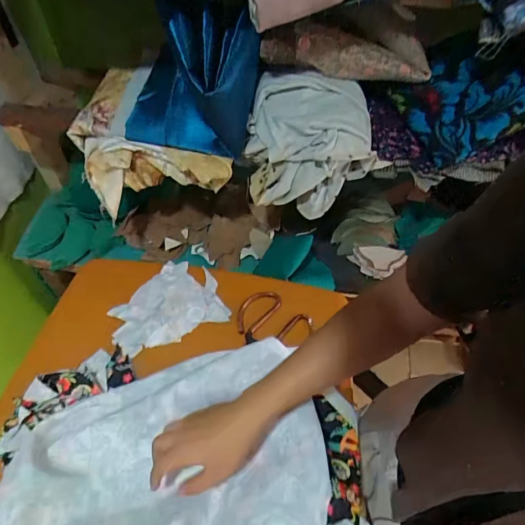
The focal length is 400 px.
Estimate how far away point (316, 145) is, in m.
0.57
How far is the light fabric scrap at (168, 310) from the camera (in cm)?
66.2
